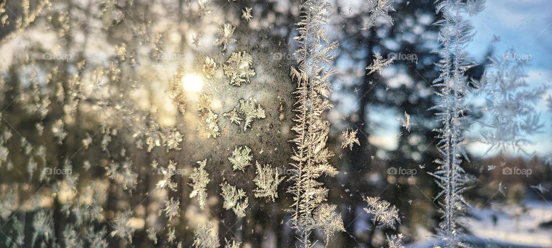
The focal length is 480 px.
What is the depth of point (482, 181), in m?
0.114
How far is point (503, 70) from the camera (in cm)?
11.2
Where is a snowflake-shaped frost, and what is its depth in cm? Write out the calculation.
Position in the image: (199, 183)
Opposite edges: (199, 208), (200, 161)
Size in pixels = √((200 − 199)² + (208 − 161)²) = 47 px
Real size ≈ 1.3 cm
Distance from the camera = focal length × real size / size in pixels = 480 × 1.3 / 47 = 13.3 cm
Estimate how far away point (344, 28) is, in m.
0.124
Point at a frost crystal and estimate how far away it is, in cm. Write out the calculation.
Position in the image: (509, 104)
Opposite edges: (507, 51), (512, 148)
Size in pixels = √((512 − 507)² + (148 − 51)²) = 97 px
Real size ≈ 2.3 cm
Distance from the camera = focal length × real size / size in pixels = 480 × 2.3 / 97 = 11.4 cm
